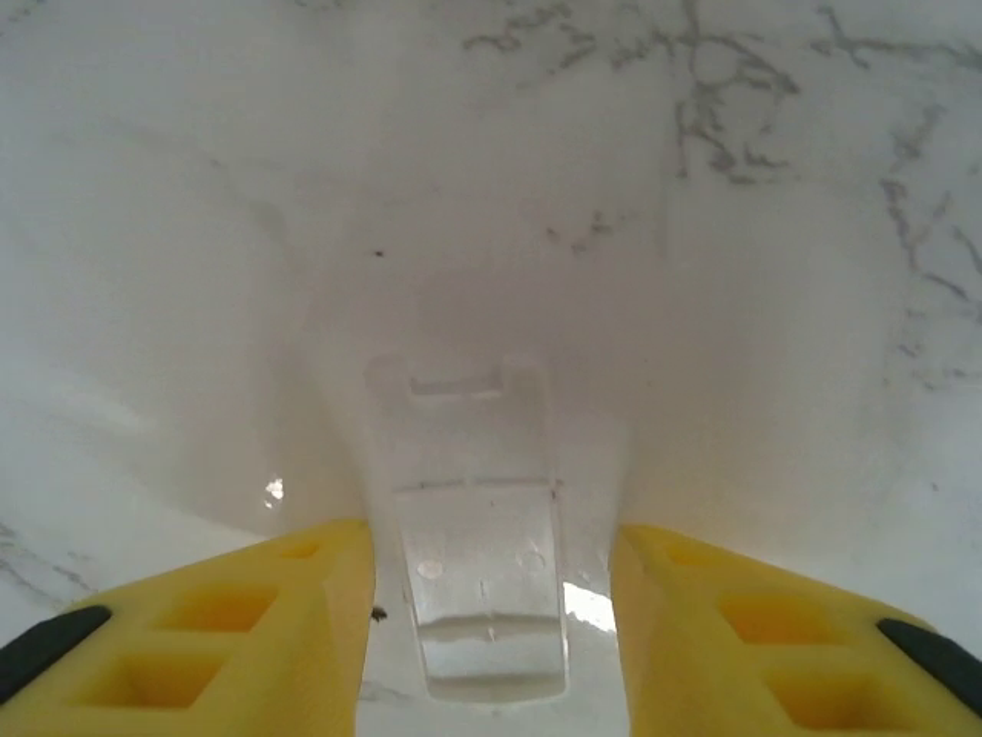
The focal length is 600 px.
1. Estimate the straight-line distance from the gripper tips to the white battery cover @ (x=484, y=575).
4 mm
